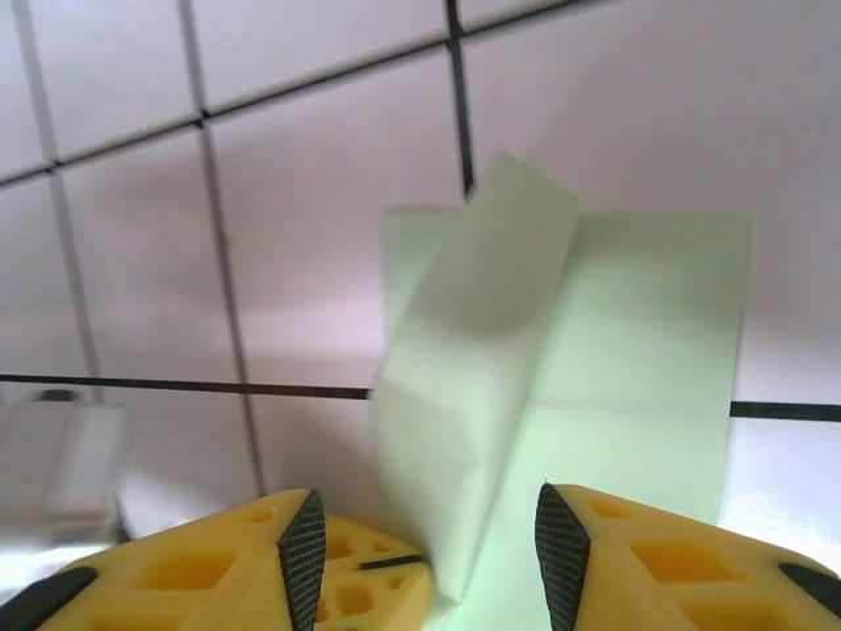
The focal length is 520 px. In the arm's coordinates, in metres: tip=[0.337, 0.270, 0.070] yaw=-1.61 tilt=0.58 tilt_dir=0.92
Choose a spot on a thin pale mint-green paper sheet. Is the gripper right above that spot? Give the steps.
Thin pale mint-green paper sheet: pixel (626, 414)
Where the gripper would land: (532, 413)
Offset right in the image ~ 0.025 m
Offset up in the image ~ 0.002 m
Image right, in the arm's axes = (cos(yaw), sin(yaw)) = (cos(-1.61), sin(-1.61)) = (-0.039, -0.999)
Image up, in the arm's axes = (-sin(yaw), cos(yaw)) = (0.999, -0.039)
Move = offset right * image right + offset up * image up = 0.025 * (-0.039, -0.999) + 0.002 * (0.999, -0.039) = (0.001, -0.025) m
New position = tip + move = (0.337, 0.270) + (0.001, -0.025) = (0.338, 0.245) m
Distance to move = sqrt(0.001**2 + (-0.025)**2) = 0.025 m
Lined up (within 0.02 m)? 0.025 >= 0.02, so no
